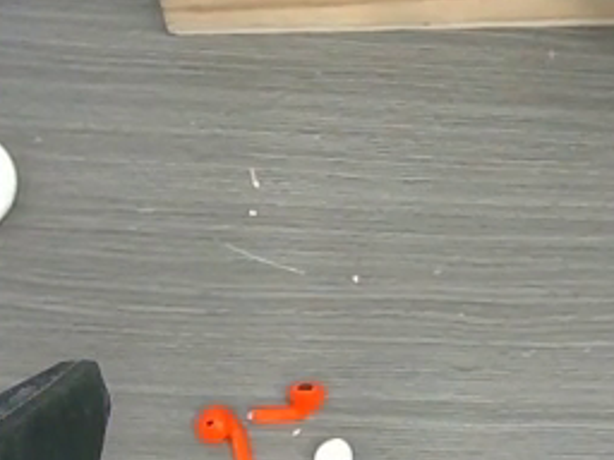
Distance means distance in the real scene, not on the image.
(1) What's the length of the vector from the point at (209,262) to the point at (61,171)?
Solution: ~3.2 in
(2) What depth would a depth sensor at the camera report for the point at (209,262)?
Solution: ~16.6 in
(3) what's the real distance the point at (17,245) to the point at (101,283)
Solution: ~1.6 in
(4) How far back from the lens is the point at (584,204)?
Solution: ~17.0 in
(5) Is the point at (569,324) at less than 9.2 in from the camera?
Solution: No
